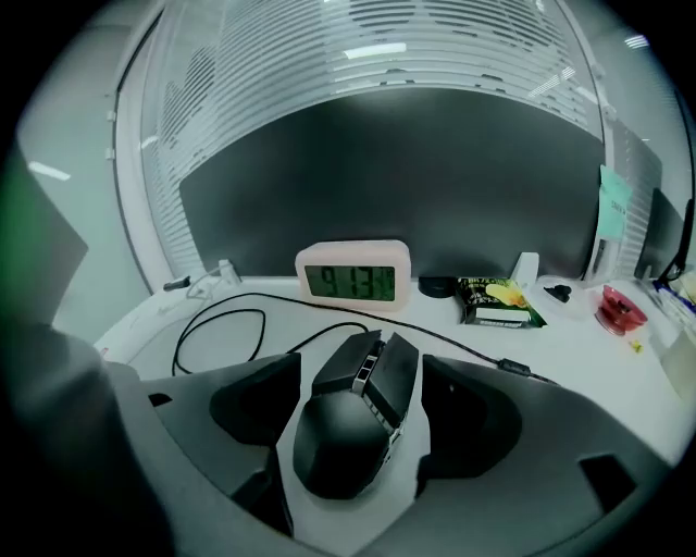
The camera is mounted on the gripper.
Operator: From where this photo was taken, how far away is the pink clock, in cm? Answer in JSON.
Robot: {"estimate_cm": 18.4}
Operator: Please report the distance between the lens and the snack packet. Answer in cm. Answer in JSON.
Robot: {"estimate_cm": 13.9}
